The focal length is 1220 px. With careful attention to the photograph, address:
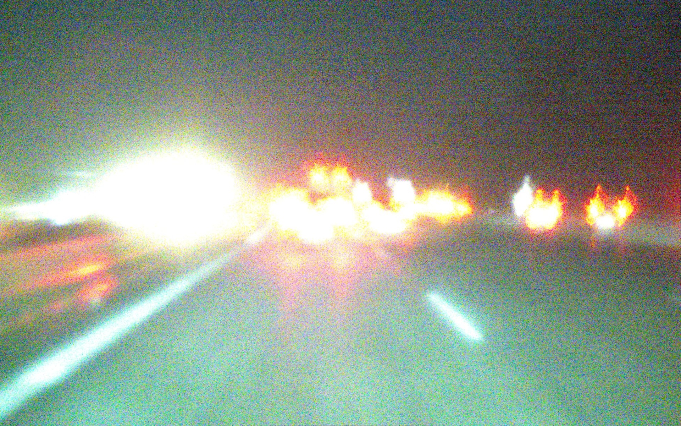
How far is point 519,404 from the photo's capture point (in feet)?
29.6

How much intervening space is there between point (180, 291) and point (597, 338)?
8.53 m

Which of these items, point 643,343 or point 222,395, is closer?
point 222,395

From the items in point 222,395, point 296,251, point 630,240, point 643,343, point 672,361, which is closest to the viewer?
point 222,395

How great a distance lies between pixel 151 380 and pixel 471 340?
4.30 meters

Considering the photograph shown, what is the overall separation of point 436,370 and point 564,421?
97.6 inches

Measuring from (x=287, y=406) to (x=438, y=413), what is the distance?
110 centimetres

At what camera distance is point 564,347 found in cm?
1253

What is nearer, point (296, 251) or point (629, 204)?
point (296, 251)

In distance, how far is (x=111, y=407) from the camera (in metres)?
8.79

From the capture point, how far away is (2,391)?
9590 mm

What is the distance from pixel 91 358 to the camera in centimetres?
1156

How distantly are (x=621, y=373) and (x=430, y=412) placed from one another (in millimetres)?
2456

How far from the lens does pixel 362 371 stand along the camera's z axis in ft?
34.4

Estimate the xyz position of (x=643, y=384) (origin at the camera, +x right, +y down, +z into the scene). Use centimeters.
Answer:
(254, 145, 1010)

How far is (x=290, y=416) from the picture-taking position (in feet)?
28.1

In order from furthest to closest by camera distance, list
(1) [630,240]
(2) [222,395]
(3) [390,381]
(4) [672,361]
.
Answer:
(1) [630,240]
(4) [672,361]
(3) [390,381]
(2) [222,395]

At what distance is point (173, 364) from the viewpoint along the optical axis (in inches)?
433

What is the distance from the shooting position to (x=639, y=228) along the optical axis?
62.4 meters

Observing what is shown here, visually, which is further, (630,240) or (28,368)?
(630,240)

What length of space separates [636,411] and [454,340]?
3.99 metres

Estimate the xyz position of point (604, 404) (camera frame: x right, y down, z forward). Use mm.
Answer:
(2012, 1473, 9199)

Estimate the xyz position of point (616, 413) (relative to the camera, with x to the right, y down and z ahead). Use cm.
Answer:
(201, 147, 877)
